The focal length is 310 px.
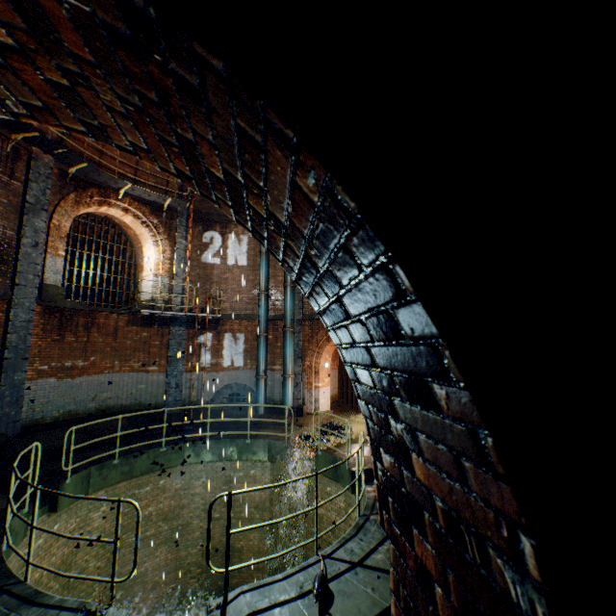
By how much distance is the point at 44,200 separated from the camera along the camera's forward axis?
10492 millimetres

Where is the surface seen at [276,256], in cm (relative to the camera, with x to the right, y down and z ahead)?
(-12, -20, 122)

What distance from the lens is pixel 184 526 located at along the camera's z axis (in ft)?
34.8

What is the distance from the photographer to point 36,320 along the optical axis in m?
10.3

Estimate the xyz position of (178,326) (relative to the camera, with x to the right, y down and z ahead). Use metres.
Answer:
(-5.88, 0.85, 14.00)

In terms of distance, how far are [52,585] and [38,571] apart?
0.79 m

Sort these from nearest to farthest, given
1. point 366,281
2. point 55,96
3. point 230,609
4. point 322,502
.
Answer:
point 366,281 < point 55,96 < point 230,609 < point 322,502

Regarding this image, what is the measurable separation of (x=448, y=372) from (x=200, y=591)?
1440 cm

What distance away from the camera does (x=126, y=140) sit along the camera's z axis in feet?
3.50

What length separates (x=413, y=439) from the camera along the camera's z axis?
32.6 inches

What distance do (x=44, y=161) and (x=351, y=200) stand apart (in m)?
14.4

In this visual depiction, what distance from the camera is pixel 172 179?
1465cm

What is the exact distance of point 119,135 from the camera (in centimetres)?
105

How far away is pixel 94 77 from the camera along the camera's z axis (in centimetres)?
80

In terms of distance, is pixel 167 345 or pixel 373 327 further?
pixel 167 345

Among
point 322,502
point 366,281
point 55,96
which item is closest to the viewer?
point 366,281

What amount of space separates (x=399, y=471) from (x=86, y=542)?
11512 millimetres

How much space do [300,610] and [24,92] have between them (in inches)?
209

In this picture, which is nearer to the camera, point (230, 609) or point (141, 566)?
point (230, 609)

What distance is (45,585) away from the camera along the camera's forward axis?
24.2ft

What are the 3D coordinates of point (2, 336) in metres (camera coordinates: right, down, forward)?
(-9.31, 0.86, 9.38)

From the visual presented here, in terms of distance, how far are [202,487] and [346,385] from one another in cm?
853

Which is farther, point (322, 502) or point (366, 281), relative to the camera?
point (322, 502)
